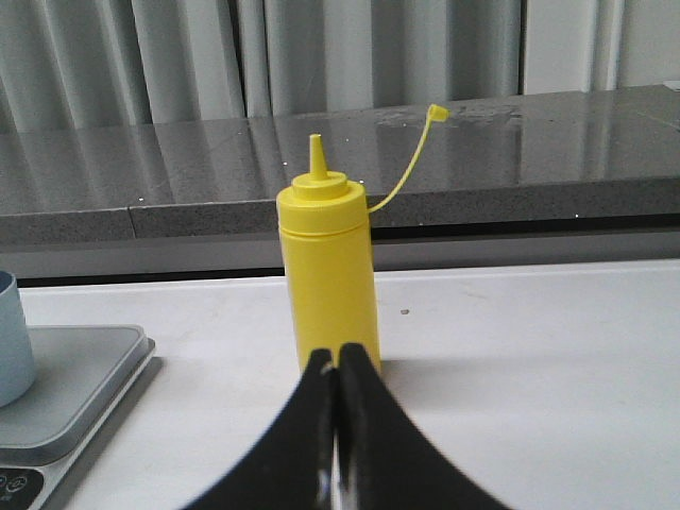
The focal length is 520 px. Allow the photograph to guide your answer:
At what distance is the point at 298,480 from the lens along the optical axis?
6.7 centimetres

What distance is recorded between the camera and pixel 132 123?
1210 millimetres

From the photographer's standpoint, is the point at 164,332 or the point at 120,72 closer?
the point at 164,332

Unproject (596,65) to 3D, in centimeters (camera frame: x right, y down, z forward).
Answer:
(52.6, -35.9, 106.9)

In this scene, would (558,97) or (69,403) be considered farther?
(558,97)

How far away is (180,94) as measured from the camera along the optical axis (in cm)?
119.6

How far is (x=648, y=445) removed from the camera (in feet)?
1.102

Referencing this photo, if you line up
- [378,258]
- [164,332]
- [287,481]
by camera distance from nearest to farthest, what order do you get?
[287,481] < [164,332] < [378,258]

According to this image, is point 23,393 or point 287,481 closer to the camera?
point 287,481

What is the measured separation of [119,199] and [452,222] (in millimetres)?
392

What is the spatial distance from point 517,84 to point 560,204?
661mm

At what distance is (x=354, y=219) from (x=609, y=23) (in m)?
0.982

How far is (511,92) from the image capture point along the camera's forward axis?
1113mm

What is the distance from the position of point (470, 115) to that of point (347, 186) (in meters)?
0.688

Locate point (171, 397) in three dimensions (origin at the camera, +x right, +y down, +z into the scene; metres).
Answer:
(-0.134, 0.126, 0.428)

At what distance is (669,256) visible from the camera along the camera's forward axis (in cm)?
56.8

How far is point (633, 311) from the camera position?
480 millimetres

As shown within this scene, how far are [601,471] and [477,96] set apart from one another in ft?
3.153

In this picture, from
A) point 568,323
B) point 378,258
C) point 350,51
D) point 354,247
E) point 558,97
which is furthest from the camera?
point 350,51

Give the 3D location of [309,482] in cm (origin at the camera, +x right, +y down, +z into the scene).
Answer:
(-0.3, 3.1, 6.7)

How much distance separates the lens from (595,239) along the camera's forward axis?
569 millimetres

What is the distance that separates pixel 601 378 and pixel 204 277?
0.438 metres

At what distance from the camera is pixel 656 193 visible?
530 mm
